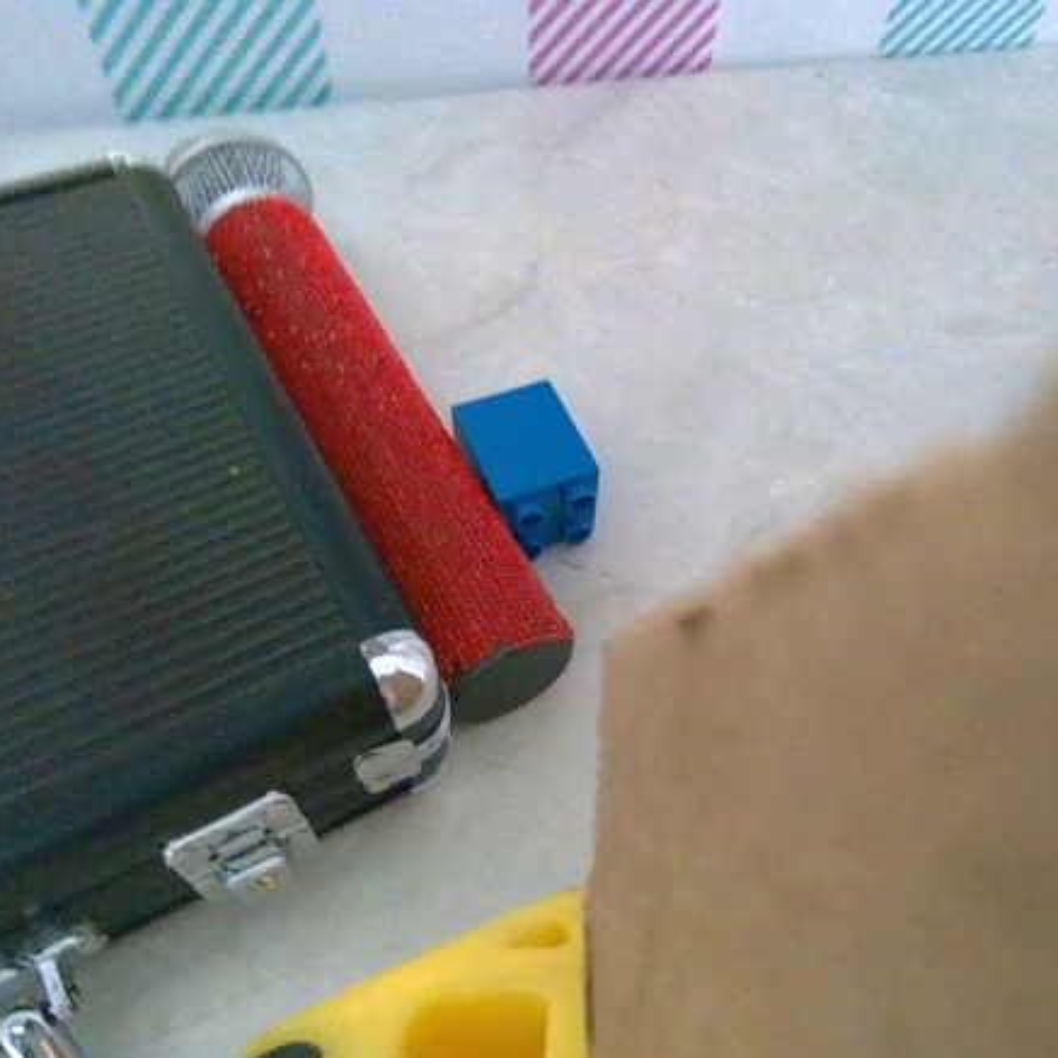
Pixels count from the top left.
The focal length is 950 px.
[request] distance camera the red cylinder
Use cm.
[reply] 26 cm, roughly.
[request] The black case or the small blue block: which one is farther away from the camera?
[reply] The small blue block is further.
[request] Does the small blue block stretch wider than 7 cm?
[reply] No
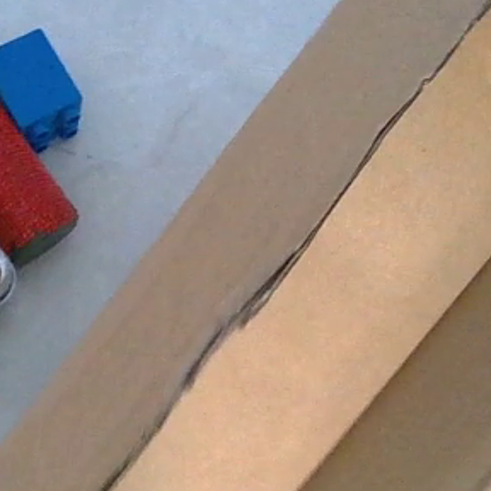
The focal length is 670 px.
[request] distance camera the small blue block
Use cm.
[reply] 29 cm, roughly.
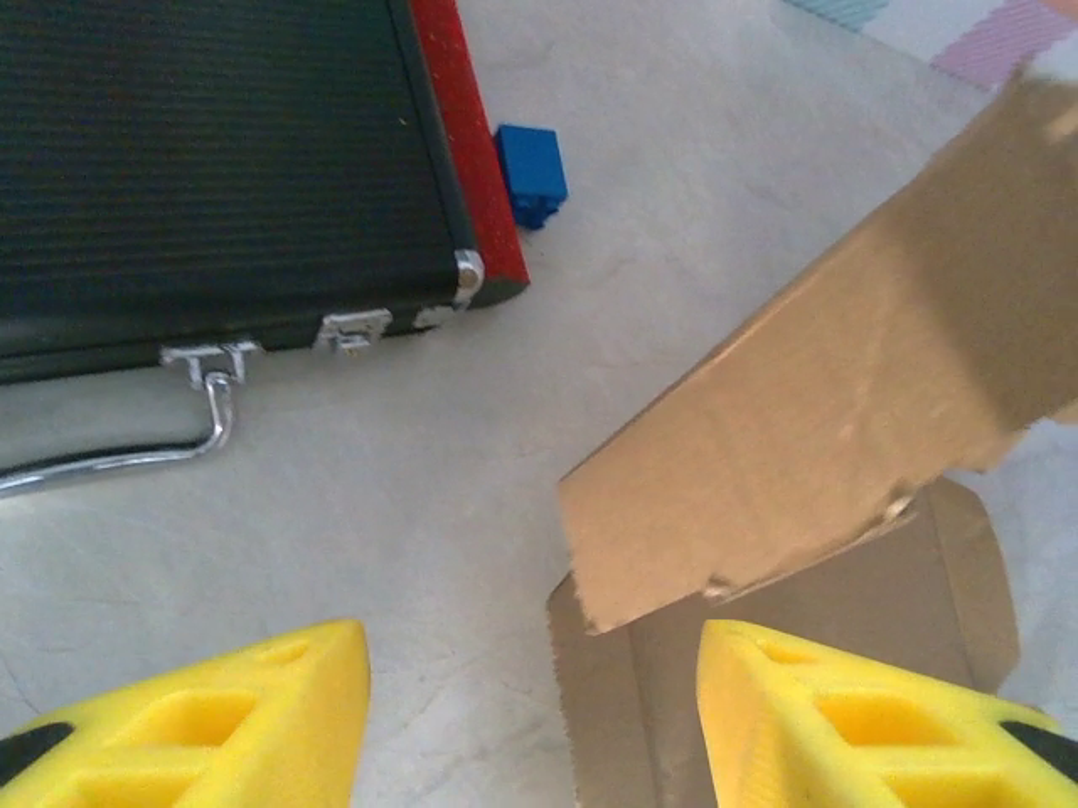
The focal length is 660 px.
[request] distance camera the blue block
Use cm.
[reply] 33 cm, roughly.
